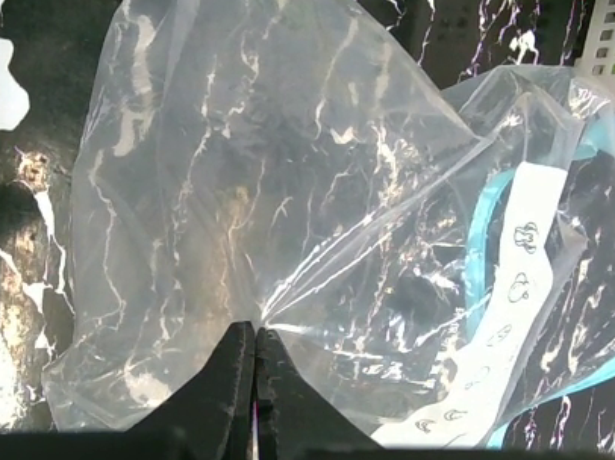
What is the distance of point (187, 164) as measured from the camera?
211 millimetres

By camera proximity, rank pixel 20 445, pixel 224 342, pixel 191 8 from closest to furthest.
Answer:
pixel 20 445, pixel 224 342, pixel 191 8

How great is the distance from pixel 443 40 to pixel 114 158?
0.20 meters

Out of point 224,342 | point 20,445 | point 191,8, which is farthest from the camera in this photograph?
point 191,8

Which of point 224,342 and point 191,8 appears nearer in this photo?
point 224,342

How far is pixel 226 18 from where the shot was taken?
0.689 feet

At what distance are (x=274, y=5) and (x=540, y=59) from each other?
0.23 meters

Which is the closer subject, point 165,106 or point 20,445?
point 20,445

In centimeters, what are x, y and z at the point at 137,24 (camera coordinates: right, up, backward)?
(-6.2, 7.4, -21.3)

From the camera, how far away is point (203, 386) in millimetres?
97

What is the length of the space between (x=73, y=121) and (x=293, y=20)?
8.8 cm

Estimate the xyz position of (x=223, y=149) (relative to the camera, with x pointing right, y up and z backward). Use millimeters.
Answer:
(-30, 28, -209)

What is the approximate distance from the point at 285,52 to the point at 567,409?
0.44 metres

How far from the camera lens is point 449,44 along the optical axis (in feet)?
1.08

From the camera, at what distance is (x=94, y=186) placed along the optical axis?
21.6 cm

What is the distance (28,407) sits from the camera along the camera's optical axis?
0.22 metres

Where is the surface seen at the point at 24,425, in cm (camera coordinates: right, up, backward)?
(-11.2, -7.7, -22.1)

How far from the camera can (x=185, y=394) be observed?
9.3 cm

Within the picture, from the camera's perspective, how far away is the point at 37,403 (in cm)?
22.2

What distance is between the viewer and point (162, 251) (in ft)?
0.70

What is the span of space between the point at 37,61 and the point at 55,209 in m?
0.05

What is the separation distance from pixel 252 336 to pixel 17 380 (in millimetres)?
135
